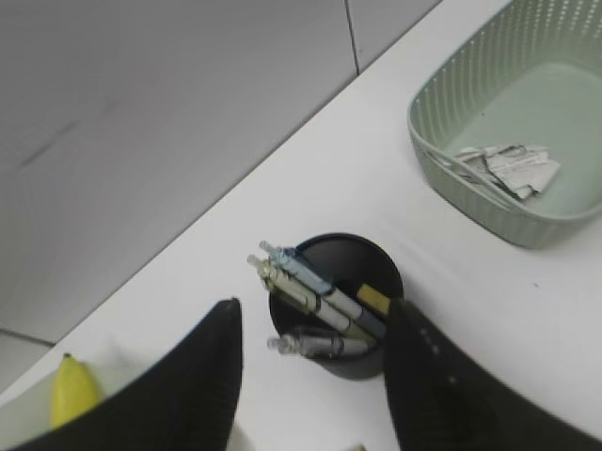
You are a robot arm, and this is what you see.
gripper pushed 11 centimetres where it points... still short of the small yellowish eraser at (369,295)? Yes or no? yes
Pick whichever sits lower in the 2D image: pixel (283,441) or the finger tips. pixel (283,441)
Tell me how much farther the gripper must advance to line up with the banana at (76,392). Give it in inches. 6.3 inches
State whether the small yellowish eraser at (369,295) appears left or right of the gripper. right
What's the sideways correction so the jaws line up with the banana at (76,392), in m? left by 0.162 metres
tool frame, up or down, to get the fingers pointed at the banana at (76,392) down
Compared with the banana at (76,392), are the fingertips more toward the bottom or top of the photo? top
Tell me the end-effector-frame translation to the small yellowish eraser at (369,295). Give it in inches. right by 1.7 inches, down by 3.8 inches, forward by 7.1 inches
